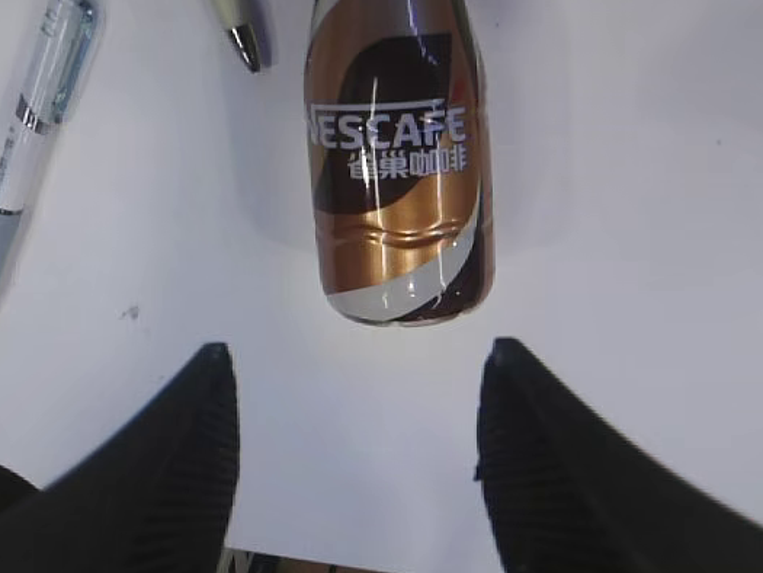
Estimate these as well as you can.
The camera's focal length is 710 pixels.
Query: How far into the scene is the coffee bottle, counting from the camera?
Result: The depth at the coffee bottle is 20.0 centimetres.
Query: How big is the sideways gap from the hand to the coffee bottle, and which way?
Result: The side-to-side move that centers the gripper on the coffee bottle is 1.3 centimetres to the right.
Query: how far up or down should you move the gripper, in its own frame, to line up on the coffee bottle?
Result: To line the gripper up with the coffee bottle in its own frame, it must move 1.3 centimetres up.
